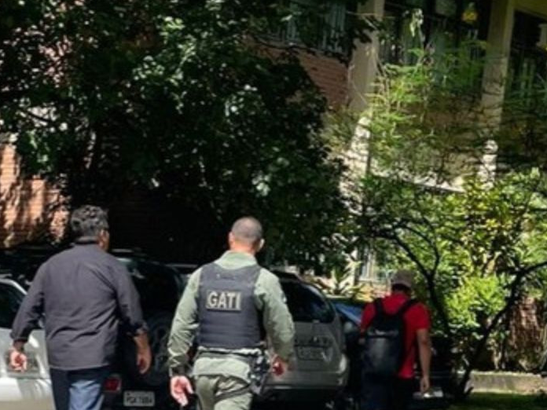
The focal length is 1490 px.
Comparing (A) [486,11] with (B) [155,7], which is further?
(A) [486,11]

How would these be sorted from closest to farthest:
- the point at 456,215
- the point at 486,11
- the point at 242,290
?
the point at 242,290, the point at 456,215, the point at 486,11

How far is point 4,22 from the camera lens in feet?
51.5

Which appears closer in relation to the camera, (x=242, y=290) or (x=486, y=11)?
(x=242, y=290)

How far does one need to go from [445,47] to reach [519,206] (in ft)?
9.19

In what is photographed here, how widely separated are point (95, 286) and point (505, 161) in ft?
39.9

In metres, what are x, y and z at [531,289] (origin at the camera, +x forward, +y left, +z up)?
(22.14, -3.70, -1.22)

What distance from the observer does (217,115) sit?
15.3 meters

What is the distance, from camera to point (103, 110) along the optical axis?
15.1 meters

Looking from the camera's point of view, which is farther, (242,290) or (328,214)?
(328,214)

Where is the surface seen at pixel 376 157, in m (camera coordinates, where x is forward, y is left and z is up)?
(19.42, -1.30, 0.61)

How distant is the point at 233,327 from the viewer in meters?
8.62

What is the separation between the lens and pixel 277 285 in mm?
8807

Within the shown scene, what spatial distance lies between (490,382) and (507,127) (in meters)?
4.71

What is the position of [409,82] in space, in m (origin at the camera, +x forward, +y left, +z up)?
(19.96, -1.76, 1.61)

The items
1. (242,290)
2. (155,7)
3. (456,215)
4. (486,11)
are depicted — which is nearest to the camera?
(242,290)

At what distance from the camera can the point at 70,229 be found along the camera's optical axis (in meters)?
9.81

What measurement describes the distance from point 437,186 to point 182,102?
6026 millimetres

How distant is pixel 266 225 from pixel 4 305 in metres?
4.97

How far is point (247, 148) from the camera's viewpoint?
15.7m

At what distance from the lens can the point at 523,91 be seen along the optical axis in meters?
20.9

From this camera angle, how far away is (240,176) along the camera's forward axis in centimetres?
1587

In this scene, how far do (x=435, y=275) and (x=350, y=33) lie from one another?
3652mm
